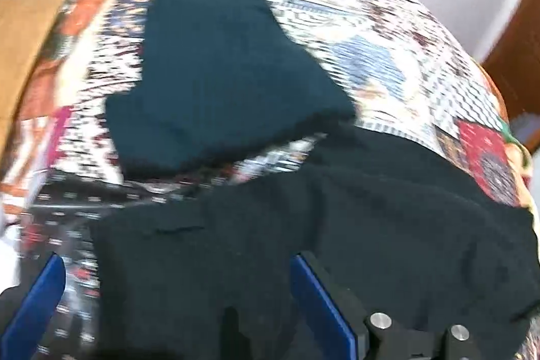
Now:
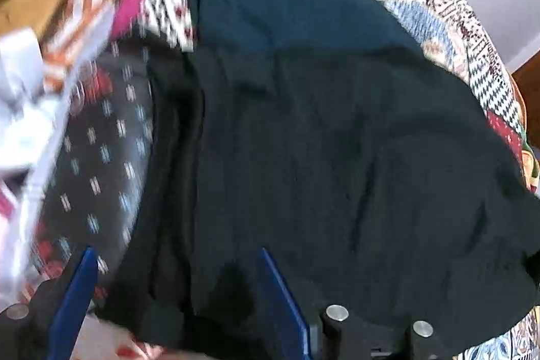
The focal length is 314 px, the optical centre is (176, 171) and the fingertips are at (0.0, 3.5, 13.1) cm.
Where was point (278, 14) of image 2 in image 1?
[199, 108]
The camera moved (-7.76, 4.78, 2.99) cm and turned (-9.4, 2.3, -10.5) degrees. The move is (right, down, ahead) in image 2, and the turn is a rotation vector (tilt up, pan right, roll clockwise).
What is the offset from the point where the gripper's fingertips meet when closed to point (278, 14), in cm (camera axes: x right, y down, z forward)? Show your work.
Match in image 1: (199, 108)
Lens distortion: too large to triangulate
Depth by eye ≈ 27.1 cm
Right of the camera ≈ 10.0 cm
Down from the camera ≈ -15.6 cm
From the fingertips = (right, down, depth) − fingertips = (10.0, -15.6, 27.1) − (0.0, 3.5, 13.1) = (10.0, -19.1, 14.0) cm
Would closing now pinch that exact spot? no
